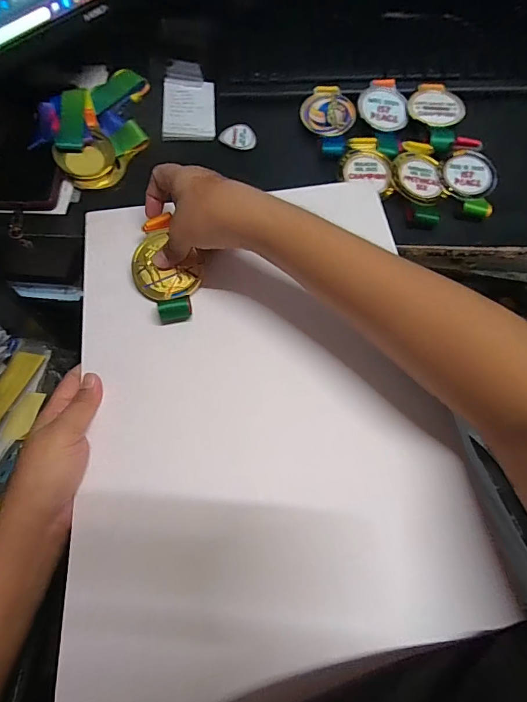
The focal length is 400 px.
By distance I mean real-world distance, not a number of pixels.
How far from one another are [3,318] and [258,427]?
451 millimetres

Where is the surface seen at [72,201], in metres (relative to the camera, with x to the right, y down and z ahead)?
(-0.210, -0.164, 0.442)

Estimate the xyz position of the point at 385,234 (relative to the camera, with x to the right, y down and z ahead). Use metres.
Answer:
(0.119, -0.114, 0.392)

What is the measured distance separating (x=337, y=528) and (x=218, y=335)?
18.2 cm

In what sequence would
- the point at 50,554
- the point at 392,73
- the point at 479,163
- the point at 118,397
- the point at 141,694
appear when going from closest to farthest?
the point at 141,694, the point at 50,554, the point at 118,397, the point at 479,163, the point at 392,73

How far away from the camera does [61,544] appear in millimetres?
289

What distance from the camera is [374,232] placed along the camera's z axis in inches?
15.66

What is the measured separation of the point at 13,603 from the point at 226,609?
0.14 metres

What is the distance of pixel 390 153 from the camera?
437 mm

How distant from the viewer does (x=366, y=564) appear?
282 mm

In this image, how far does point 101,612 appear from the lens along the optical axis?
10.35 inches

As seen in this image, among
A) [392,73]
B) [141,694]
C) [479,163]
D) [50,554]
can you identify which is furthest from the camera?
[392,73]

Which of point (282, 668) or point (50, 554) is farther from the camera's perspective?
point (50, 554)

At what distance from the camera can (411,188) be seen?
41.6 centimetres

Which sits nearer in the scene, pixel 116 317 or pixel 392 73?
pixel 116 317

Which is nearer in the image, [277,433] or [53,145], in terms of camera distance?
[277,433]

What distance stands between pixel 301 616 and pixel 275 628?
0.02 metres

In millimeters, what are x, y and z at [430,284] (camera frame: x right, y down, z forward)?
(105, -42, 252)

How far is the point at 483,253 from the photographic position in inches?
15.94

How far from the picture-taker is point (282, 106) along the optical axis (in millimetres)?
484

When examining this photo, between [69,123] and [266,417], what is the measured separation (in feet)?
1.29

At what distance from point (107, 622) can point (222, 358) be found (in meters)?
0.20

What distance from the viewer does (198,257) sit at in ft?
1.18
